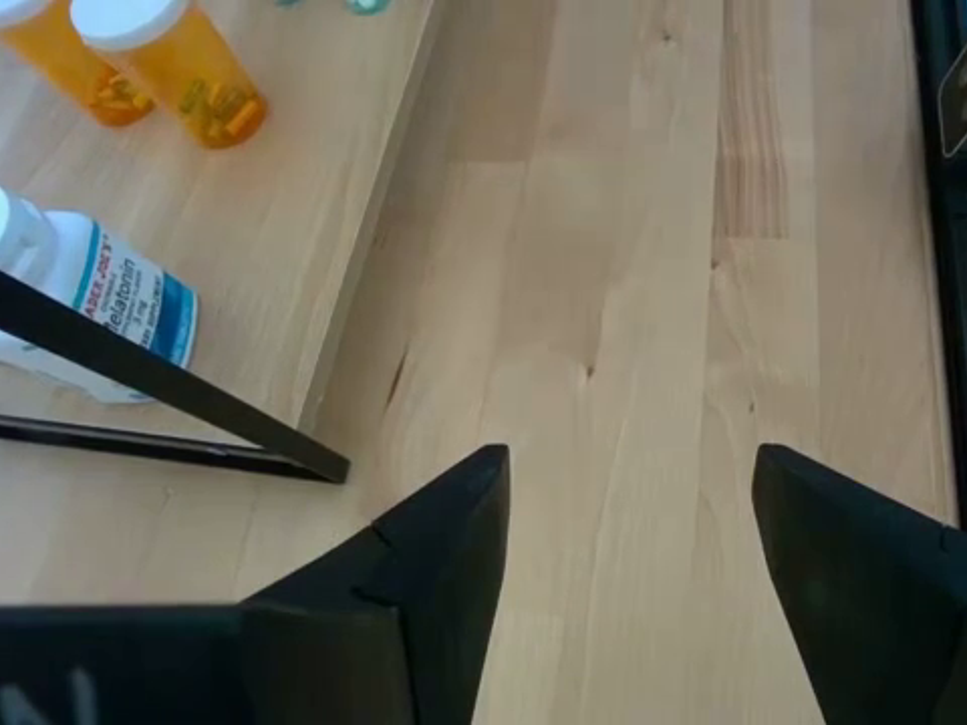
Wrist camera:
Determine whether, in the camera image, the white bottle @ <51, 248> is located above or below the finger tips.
Above.
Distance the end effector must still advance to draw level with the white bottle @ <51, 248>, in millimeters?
107 millimetres.
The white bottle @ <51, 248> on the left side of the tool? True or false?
True.
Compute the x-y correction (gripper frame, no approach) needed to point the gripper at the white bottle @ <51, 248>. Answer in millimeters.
174 millimetres to the left; 22 millimetres up.
